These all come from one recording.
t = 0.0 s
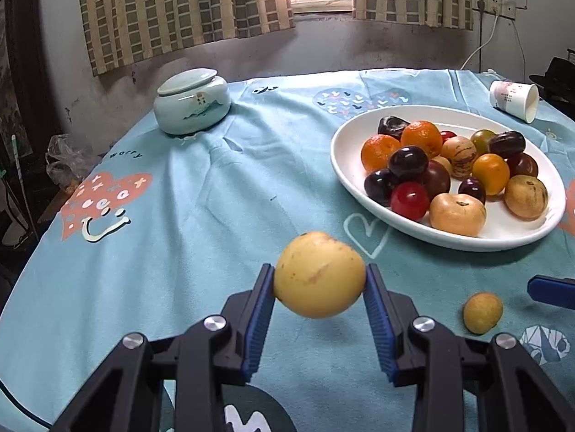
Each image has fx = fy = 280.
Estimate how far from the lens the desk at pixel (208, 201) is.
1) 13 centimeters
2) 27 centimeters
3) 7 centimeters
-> 2) 27 centimeters
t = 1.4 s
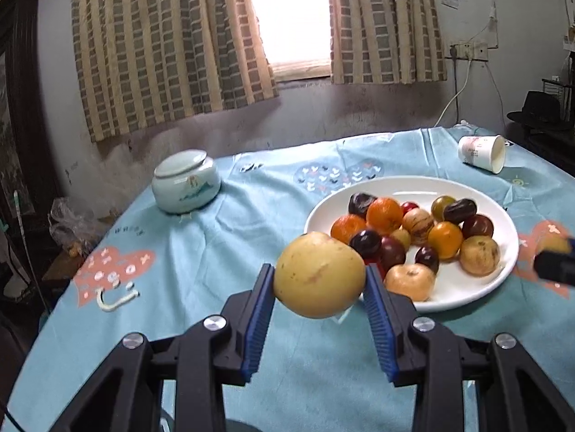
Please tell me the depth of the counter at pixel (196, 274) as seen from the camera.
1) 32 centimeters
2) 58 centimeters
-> 1) 32 centimeters
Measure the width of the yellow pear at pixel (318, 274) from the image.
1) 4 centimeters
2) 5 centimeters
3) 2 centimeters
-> 1) 4 centimeters
